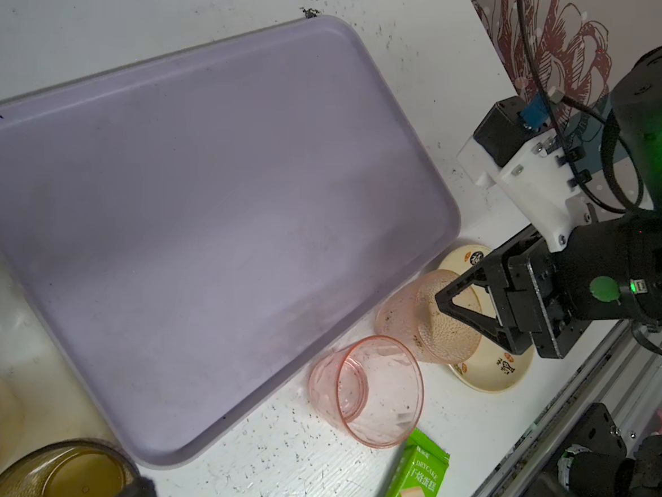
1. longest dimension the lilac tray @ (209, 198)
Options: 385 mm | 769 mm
385 mm
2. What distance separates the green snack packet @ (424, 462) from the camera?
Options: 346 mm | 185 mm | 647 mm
346 mm
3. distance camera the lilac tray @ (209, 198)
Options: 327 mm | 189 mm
327 mm
